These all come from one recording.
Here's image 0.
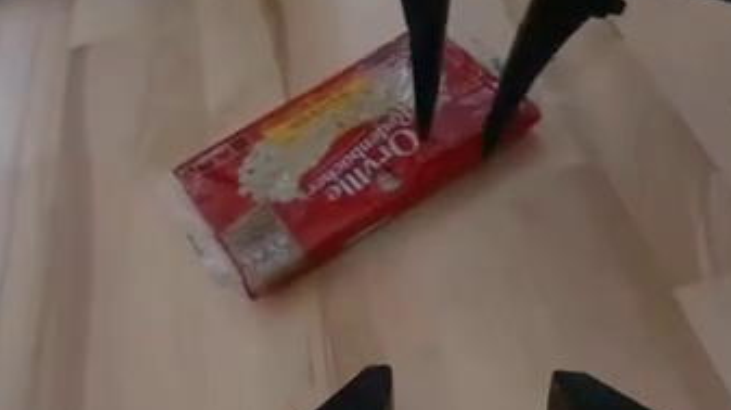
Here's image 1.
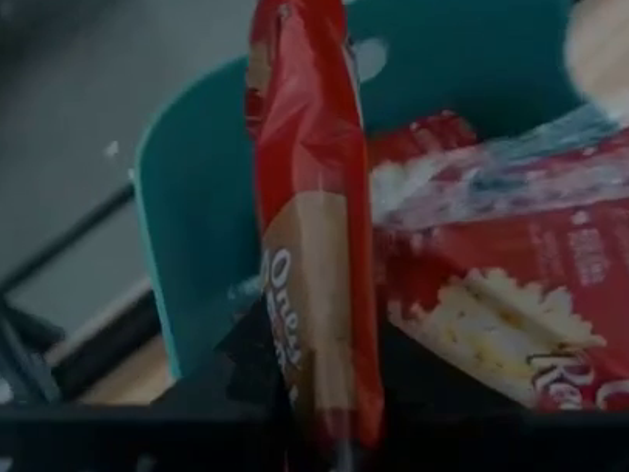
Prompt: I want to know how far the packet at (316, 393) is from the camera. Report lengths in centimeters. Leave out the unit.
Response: 6.3

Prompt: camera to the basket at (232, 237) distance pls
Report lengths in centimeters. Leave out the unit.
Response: 24.0

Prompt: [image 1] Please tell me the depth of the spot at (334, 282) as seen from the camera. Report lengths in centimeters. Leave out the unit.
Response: 6.4

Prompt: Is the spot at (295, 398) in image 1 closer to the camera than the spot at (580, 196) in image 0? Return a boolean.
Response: true

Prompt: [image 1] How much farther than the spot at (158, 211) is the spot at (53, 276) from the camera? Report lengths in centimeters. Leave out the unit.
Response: 118.2

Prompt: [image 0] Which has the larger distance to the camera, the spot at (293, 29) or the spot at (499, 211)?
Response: spot at (293, 29)

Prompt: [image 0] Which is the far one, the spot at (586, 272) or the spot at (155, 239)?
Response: spot at (155, 239)

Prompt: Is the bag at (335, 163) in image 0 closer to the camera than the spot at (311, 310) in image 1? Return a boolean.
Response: false

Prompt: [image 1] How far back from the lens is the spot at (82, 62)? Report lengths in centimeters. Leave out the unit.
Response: 188.1

